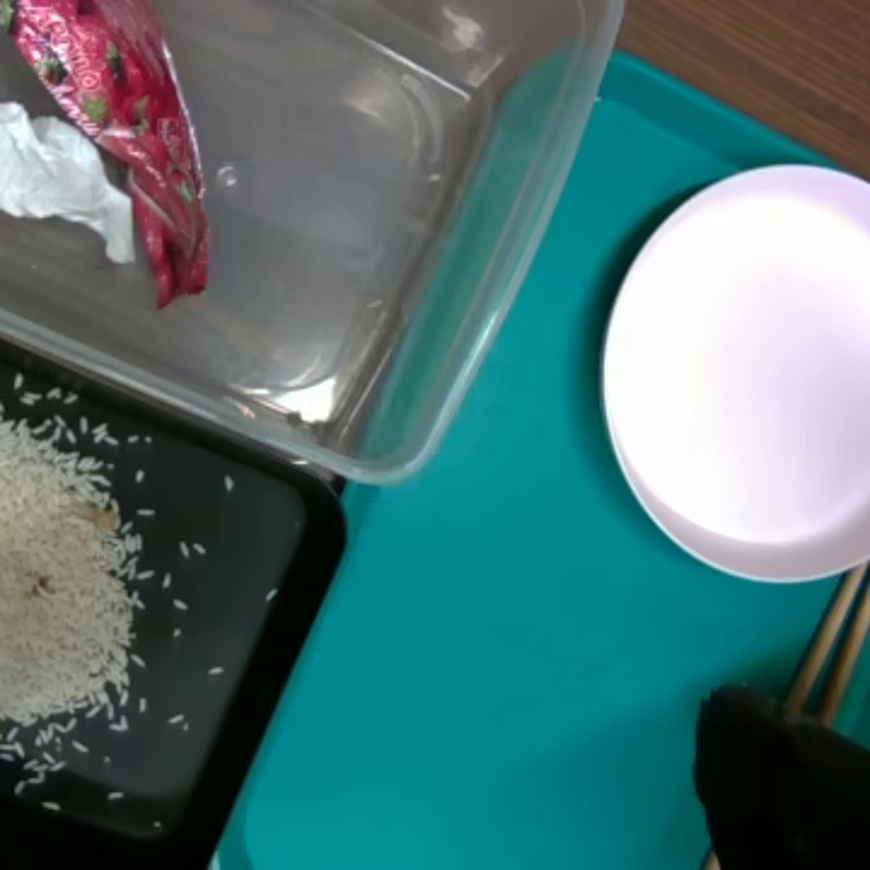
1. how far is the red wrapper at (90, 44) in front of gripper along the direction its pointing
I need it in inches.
9.6 inches
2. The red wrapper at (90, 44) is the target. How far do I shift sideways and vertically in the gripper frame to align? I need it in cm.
left: 8.6 centimetres / up: 7.6 centimetres
